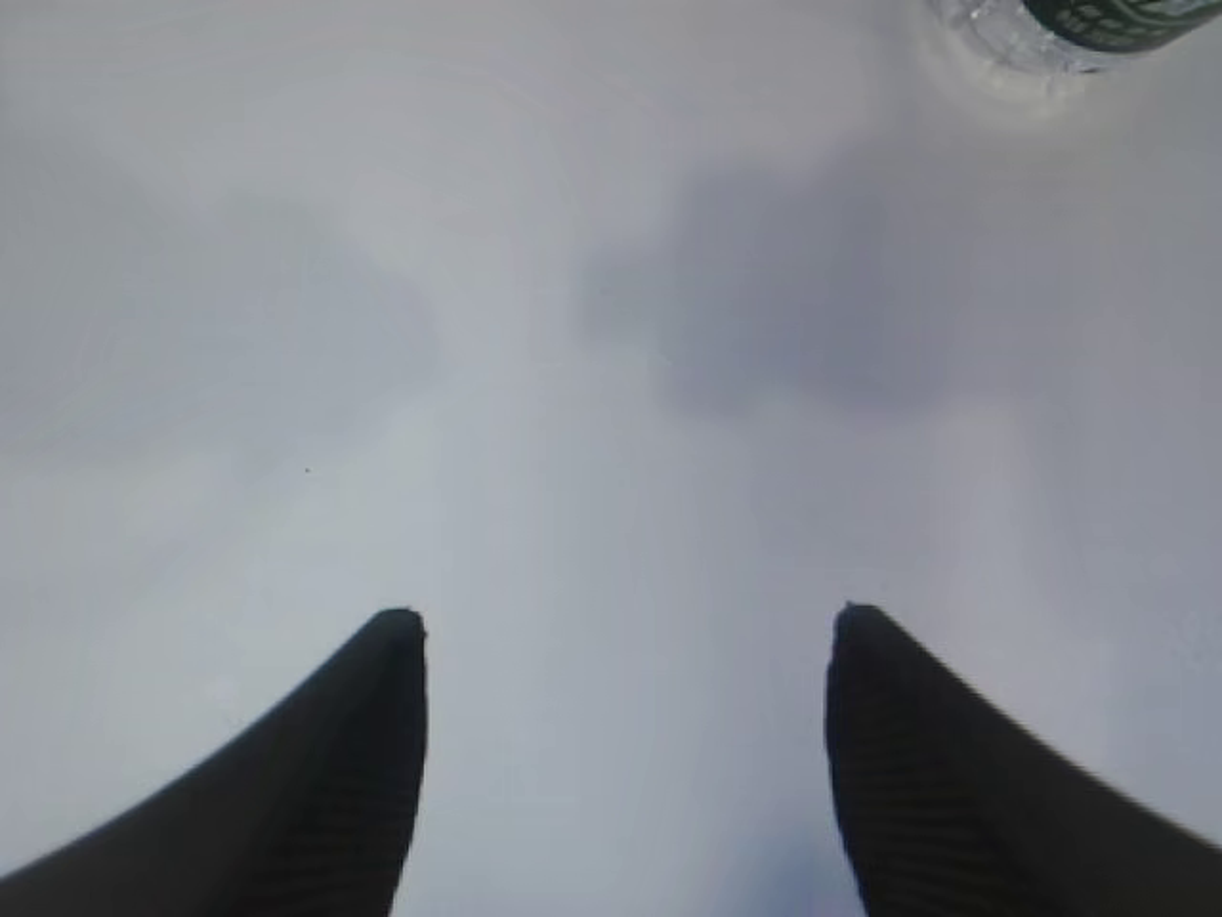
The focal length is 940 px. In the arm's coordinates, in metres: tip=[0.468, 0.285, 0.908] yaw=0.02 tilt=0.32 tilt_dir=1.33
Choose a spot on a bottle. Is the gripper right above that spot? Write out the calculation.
Bottle: pixel (1033, 37)
Spot straight below the gripper: (580, 515)
Error right in the image: about 0.109 m
Error up in the image: about 0.121 m
Image right, in the arm's axes = (cos(yaw), sin(yaw)) = (cos(0.02), sin(0.02)) = (1.000, 0.020)
Image up, in the arm's axes = (-sin(yaw), cos(yaw)) = (-0.020, 1.000)
Move = error right * image right + error up * image up = 0.109 * (1.000, 0.020) + 0.121 * (-0.020, 1.000) = (0.107, 0.123) m
New position = tip + move = (0.468, 0.285) + (0.107, 0.123) = (0.575, 0.408) m
Distance to move = sqrt(0.107^2 + 0.123^2) = 0.163 m
Lined up (within 0.02 m)? 0.163 >= 0.02, so no
